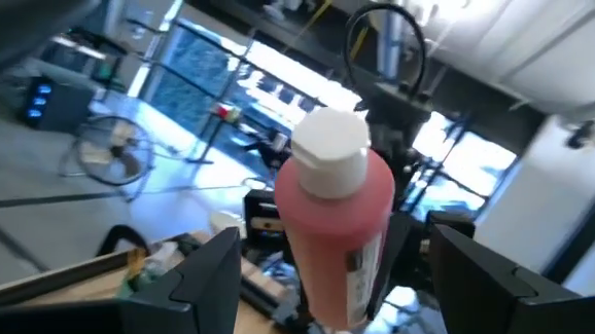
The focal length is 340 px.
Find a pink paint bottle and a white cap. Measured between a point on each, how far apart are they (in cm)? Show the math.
Pink paint bottle: pixel (335, 179), depth ≈ 11.6 cm
White cap: pixel (330, 139), depth ≈ 11.5 cm
Difference across the image ≈ 1.4 cm
Depth difference = 11.6 − 11.5 = 0.1 cm
Total distance = √(difference across the image² + depth difference²) = √(1.4² + 0.1²) = 1.4 cm
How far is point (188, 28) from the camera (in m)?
4.76
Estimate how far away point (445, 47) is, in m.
4.33
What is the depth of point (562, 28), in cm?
298.8
